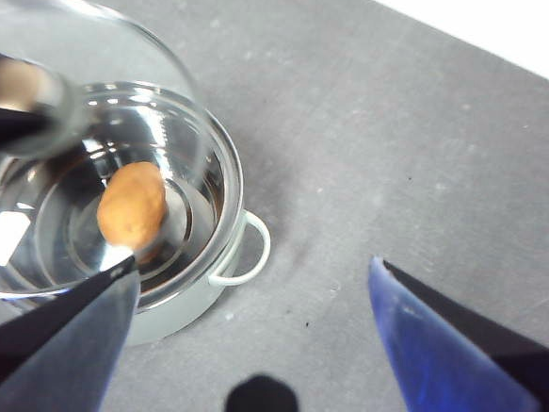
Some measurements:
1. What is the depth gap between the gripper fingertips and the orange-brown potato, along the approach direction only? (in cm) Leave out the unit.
25.4
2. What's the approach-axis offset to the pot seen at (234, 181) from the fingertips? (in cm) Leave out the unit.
25.1
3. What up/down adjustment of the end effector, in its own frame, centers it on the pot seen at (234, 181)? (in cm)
6.7 down
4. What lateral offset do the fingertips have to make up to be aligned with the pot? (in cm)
1.9 left
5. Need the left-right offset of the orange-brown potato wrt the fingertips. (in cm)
11.5 left
